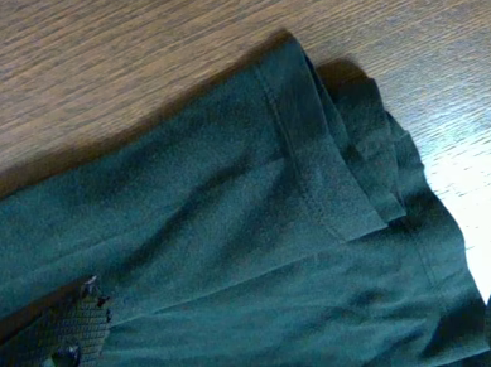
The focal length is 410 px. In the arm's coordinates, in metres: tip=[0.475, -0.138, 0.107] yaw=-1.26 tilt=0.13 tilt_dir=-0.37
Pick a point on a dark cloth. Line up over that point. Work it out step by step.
Dark cloth: at (259, 227)
Spot straight below the gripper: (279, 155)
Error right in the image ≈ -0.010 m
Error up in the image ≈ -0.039 m
Image right, in the arm's axes = (cos(yaw), sin(yaw)) = (cos(-1.26), sin(-1.26)) = (0.306, -0.952)
Image up, in the arm's axes = (-sin(yaw), cos(yaw)) = (0.952, 0.306)
Move = error right × image right + error up × image up = -0.010 × (0.306, -0.952) + (-0.039) × (0.952, 0.306) = (-0.040, -0.002) m
Target = tip + move = (0.475, -0.138) + (-0.040, -0.002) = (0.435, -0.140) m
Distance to move = √((-0.040)² + (-0.002)²) = 0.040 m
Already lined up (within 0.02 m)? 0.040 ≥ 0.02, so no
